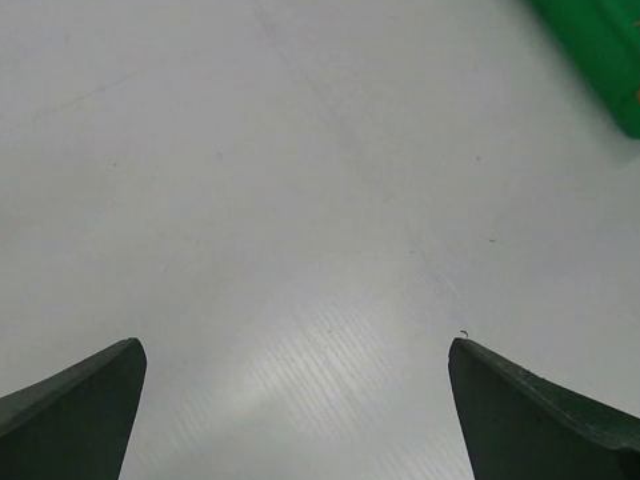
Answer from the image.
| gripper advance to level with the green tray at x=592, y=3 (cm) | 34.9 |
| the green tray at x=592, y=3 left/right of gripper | right |
